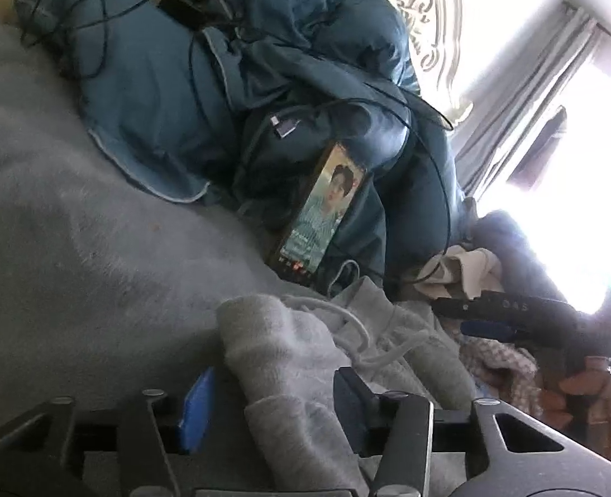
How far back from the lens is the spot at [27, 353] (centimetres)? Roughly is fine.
Roughly 12 centimetres.
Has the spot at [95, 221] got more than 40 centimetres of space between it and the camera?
No.
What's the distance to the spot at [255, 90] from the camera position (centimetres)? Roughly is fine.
Roughly 45 centimetres.
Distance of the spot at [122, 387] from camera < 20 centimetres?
Yes.
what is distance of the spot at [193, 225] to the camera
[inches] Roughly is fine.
Roughly 12 inches.
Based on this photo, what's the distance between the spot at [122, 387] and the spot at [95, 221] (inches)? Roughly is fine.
Roughly 4 inches.
